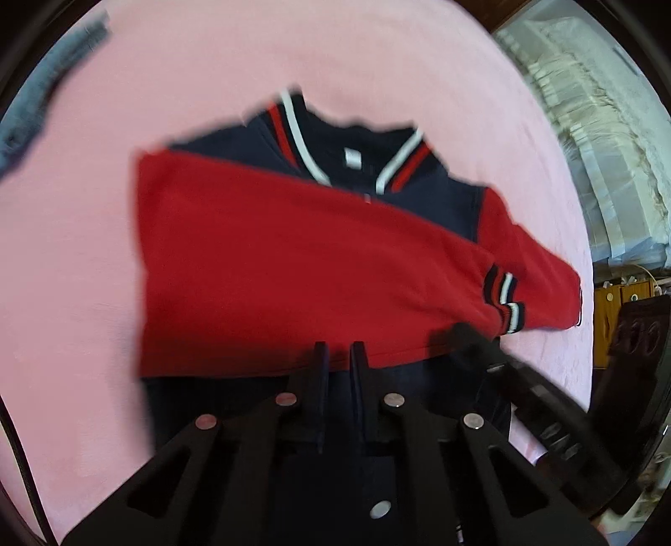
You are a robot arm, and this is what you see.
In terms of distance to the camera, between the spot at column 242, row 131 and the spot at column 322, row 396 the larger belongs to the spot at column 242, row 131.
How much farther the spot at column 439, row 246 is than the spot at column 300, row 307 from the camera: 0.040m.
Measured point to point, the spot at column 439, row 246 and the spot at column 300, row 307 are 0.109m apart.
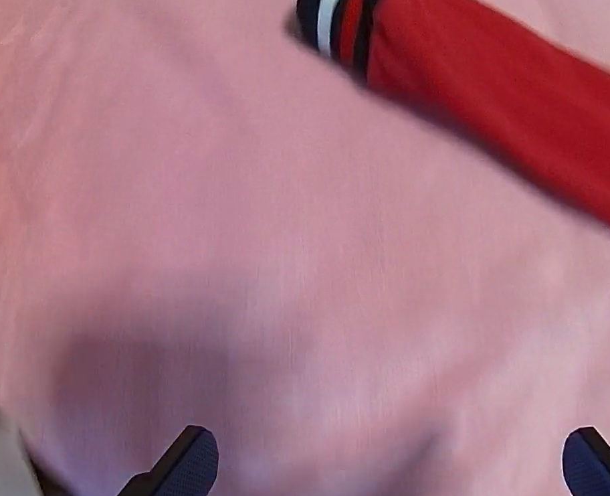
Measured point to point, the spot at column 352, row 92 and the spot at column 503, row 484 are 0.175m apart.
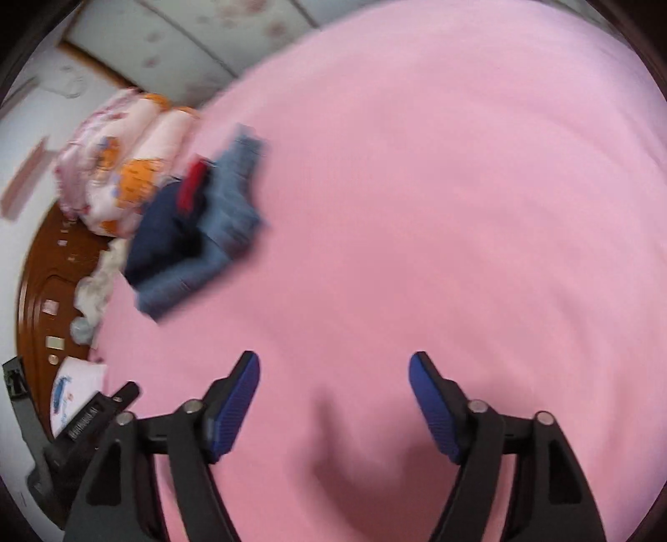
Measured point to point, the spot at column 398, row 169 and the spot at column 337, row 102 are 0.191m apart.
